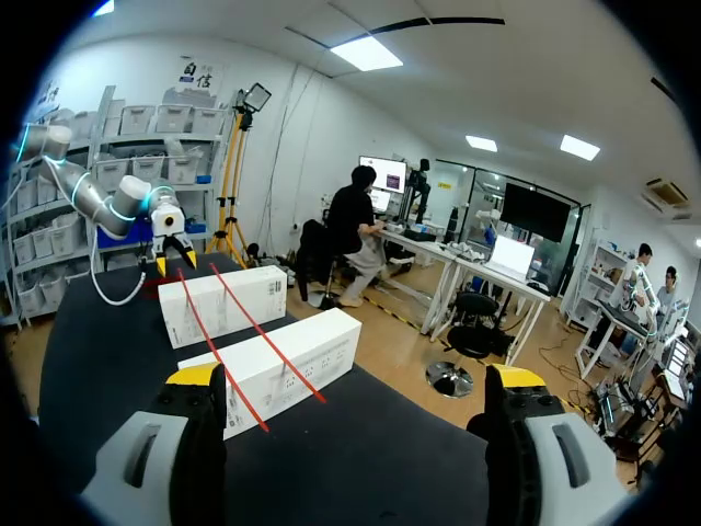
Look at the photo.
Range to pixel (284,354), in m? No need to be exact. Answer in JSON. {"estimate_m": 0.27}
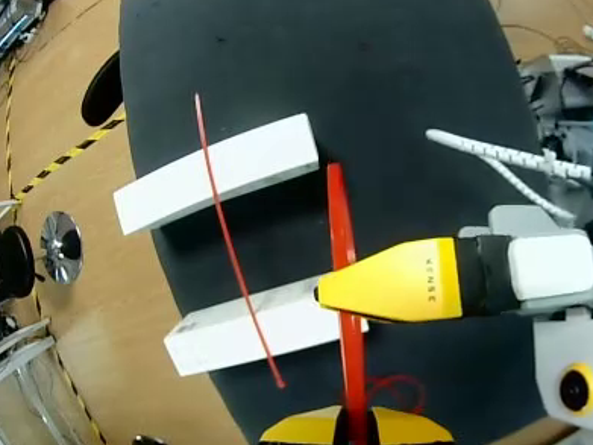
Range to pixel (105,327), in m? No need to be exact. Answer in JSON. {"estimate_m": 1.39}
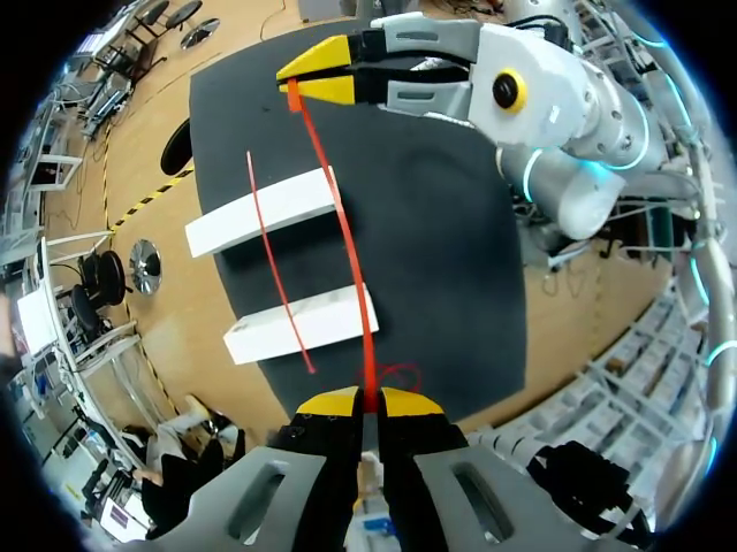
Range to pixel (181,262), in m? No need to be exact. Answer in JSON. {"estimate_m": 1.14}
